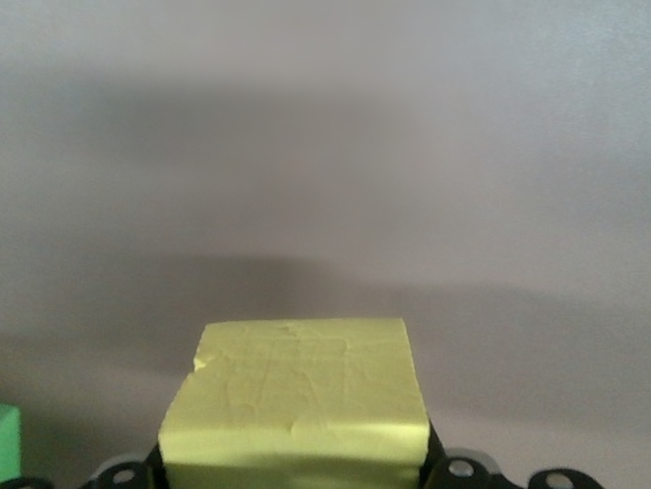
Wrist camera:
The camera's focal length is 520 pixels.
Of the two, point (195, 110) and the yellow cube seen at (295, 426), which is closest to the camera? the yellow cube seen at (295, 426)
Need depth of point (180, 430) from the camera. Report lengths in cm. roughly 11.6 cm
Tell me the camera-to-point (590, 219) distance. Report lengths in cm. roughly 22.9 cm
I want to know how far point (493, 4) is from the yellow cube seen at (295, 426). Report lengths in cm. roughly 18.0 cm
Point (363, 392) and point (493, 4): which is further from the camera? point (493, 4)
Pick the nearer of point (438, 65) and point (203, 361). point (203, 361)
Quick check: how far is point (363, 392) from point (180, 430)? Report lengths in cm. roughly 4.2 cm
